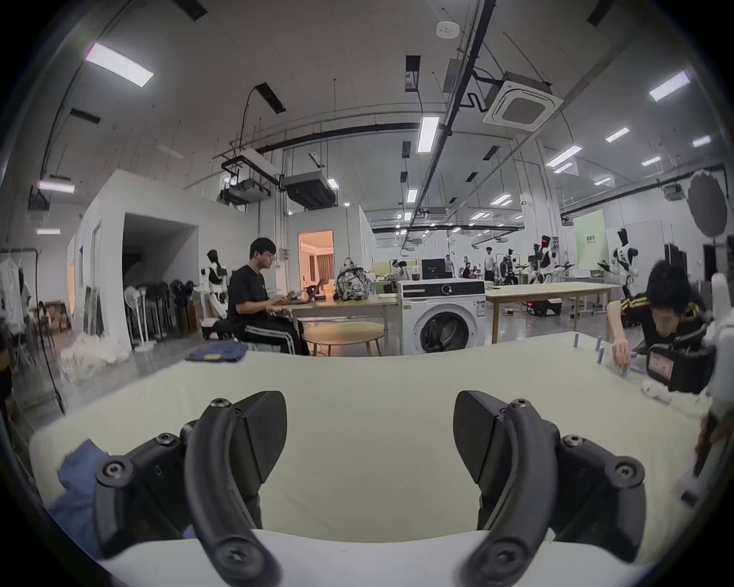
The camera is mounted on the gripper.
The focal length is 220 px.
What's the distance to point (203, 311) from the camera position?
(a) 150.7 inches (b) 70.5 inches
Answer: a
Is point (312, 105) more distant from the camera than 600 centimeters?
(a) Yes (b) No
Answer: b
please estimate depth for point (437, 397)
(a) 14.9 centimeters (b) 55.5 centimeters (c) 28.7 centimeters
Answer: b
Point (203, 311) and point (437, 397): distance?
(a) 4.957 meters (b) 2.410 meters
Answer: a
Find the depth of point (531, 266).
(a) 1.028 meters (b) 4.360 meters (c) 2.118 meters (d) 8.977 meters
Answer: b
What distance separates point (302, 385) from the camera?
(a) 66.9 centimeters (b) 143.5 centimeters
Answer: a
